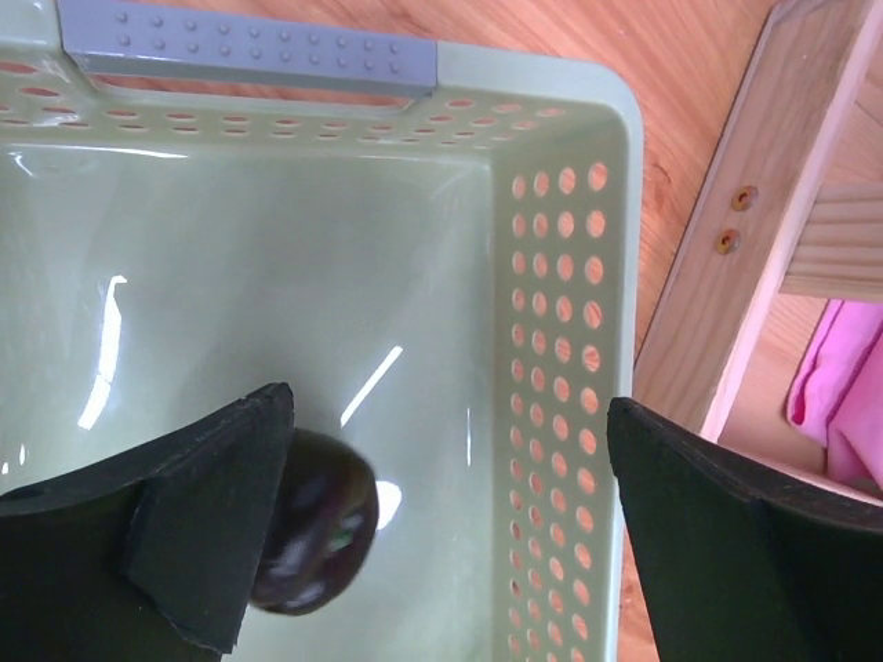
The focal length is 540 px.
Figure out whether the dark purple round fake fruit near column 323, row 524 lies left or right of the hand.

left

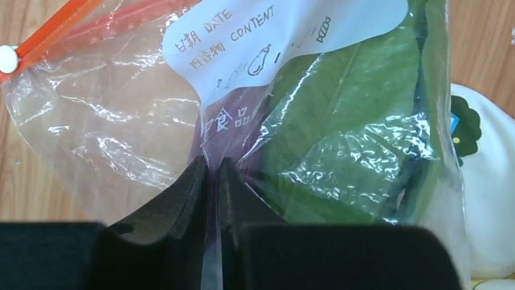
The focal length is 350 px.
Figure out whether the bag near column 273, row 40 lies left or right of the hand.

right

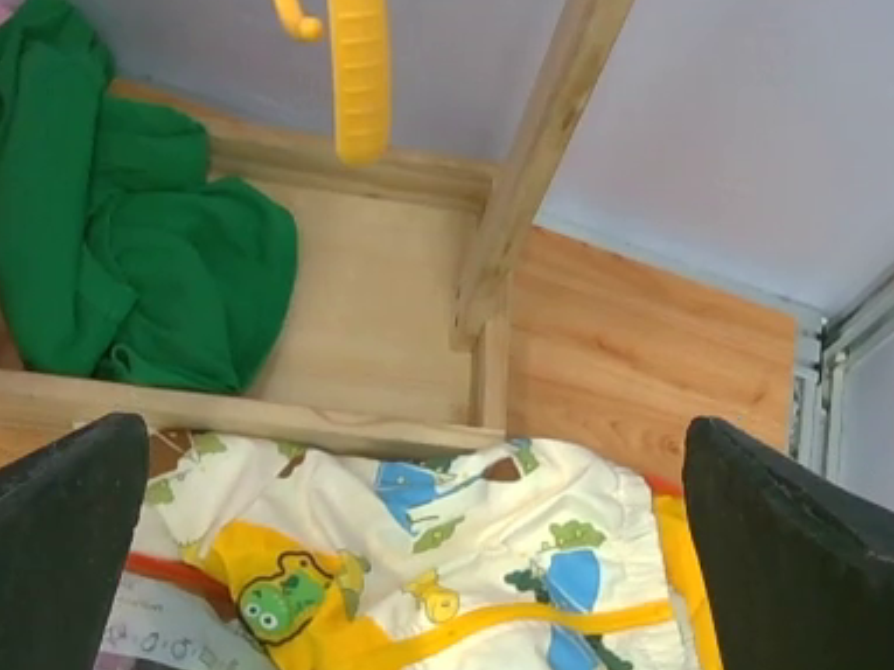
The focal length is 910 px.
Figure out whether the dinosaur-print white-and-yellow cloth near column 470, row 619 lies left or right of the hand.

right

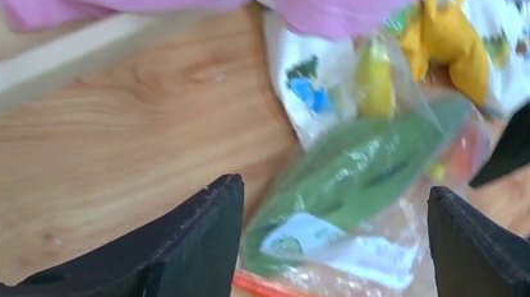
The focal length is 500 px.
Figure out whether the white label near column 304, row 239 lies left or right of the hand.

left

